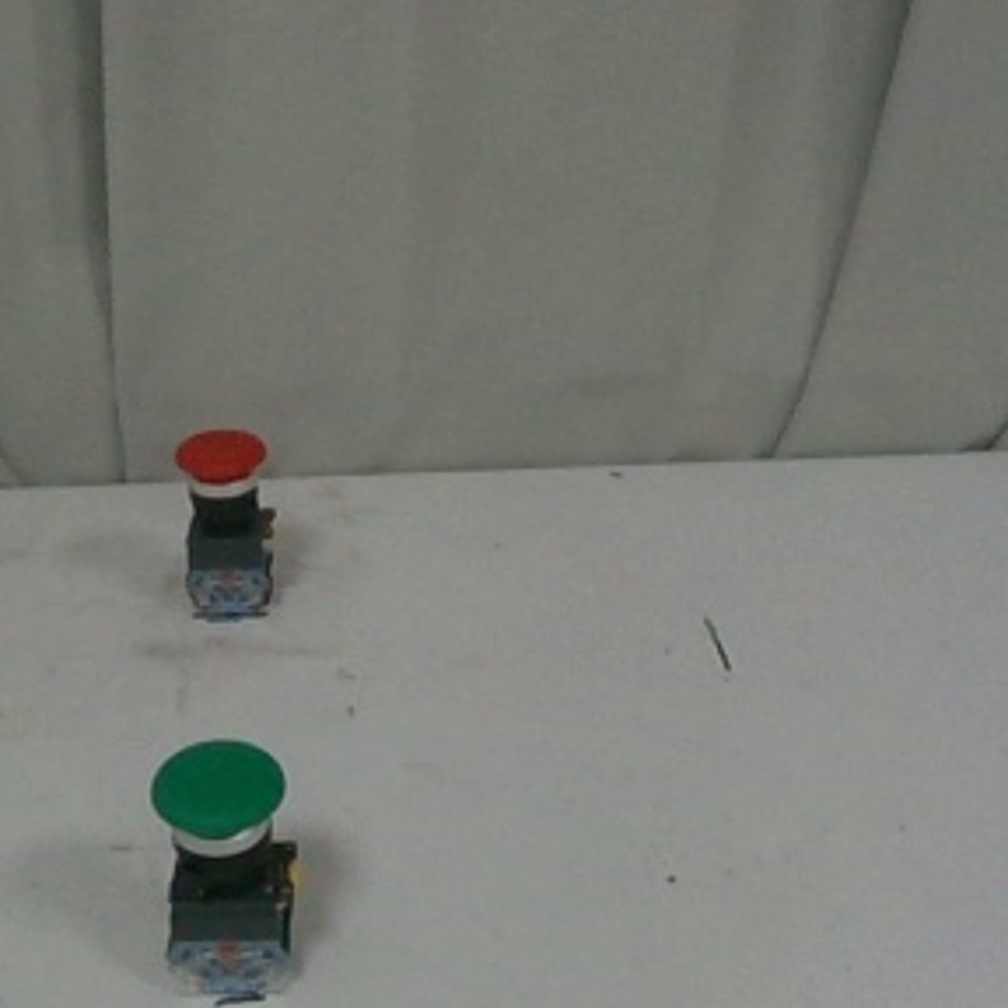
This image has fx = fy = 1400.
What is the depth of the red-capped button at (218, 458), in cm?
57.3
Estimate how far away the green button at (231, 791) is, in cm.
39.1
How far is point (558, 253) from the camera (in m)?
0.635
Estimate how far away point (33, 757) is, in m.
0.525
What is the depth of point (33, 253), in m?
0.623
